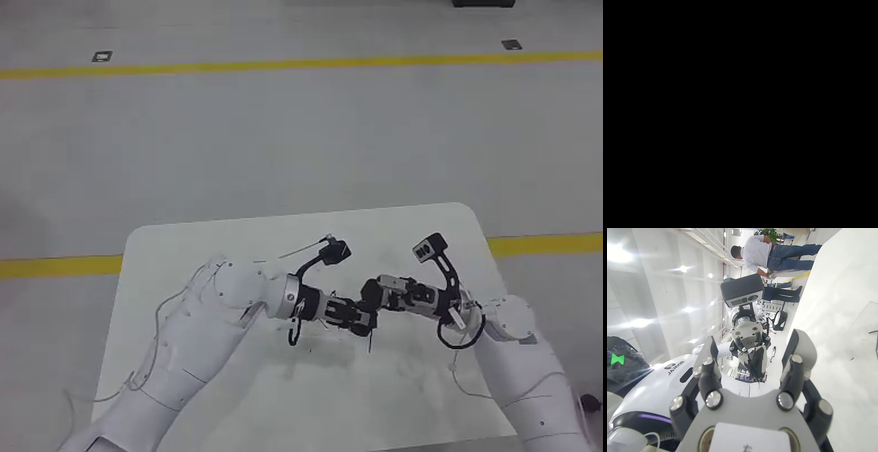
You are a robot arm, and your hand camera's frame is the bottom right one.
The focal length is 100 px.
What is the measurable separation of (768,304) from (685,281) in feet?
19.30

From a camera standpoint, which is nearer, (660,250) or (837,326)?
(837,326)

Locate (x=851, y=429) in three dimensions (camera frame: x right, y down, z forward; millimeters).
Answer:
(215, 207, 197)

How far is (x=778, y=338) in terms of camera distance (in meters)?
3.92

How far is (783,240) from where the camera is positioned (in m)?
4.59

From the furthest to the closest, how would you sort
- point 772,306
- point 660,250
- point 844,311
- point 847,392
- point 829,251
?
point 660,250
point 772,306
point 829,251
point 844,311
point 847,392

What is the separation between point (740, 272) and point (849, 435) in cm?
949.9

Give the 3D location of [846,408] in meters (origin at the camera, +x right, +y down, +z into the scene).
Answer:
(0.223, 0.176, 0.219)

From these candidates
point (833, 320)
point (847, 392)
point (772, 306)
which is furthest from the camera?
point (772, 306)

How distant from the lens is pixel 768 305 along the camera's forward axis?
13.455 feet

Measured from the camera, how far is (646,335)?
5.32 m

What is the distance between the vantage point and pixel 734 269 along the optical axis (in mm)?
7909

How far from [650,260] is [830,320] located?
7897mm

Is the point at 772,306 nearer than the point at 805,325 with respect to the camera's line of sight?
No

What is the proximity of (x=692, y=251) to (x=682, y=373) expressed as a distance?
847.4 centimetres

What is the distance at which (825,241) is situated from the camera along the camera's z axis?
5.885ft

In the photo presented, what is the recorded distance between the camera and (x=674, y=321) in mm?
6340

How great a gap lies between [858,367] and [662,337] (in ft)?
26.94

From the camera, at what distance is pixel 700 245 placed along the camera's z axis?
6.11 meters

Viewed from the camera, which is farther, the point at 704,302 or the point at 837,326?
the point at 704,302

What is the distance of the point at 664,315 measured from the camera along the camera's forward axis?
582.0 centimetres

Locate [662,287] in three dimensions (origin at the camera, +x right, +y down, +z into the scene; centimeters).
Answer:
(-514.6, -264.8, 546.0)

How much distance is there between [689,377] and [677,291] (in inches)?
305.66
